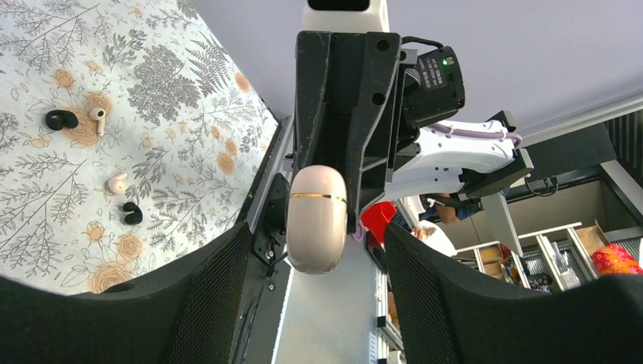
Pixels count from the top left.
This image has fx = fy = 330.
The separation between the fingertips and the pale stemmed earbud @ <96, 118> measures 34cm.
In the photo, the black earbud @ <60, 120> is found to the left of the gripper.
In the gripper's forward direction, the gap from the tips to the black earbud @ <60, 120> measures 18cm.
